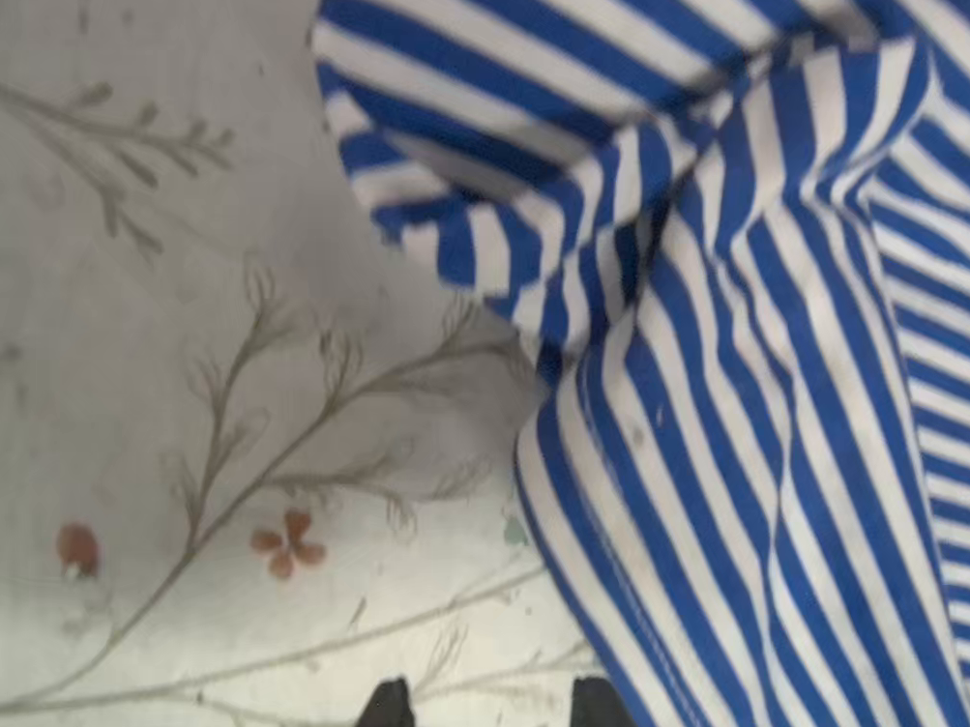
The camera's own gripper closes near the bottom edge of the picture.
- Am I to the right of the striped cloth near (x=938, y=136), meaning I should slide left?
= No.
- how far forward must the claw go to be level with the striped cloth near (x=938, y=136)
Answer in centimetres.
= 5.4
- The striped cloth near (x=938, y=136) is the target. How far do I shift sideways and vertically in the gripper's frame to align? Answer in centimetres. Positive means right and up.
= 7.7, 6.8
